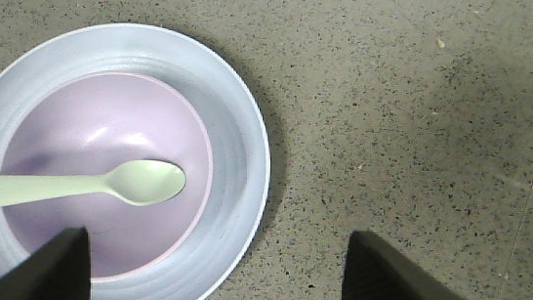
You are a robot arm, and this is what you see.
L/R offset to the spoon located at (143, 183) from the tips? That's 2.0 inches to the left.
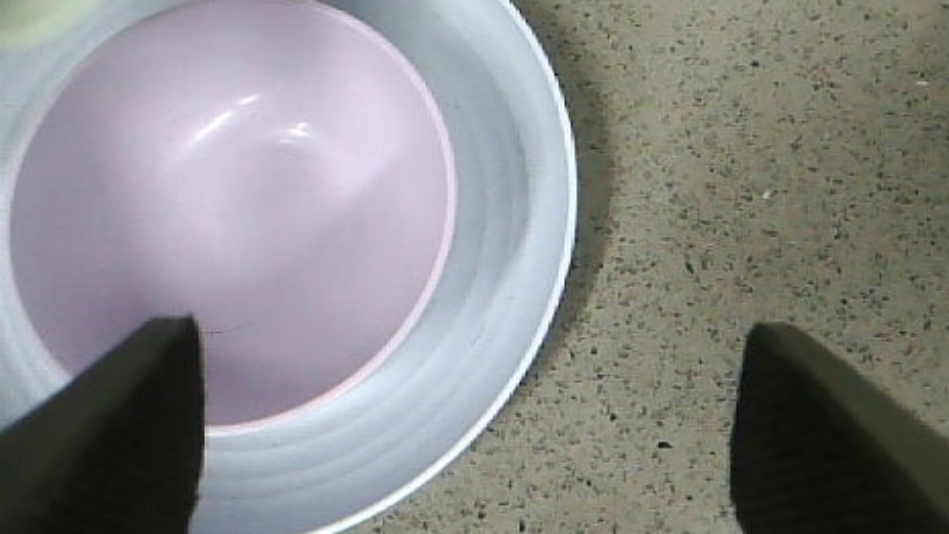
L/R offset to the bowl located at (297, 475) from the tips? That's 2.1 inches to the left.
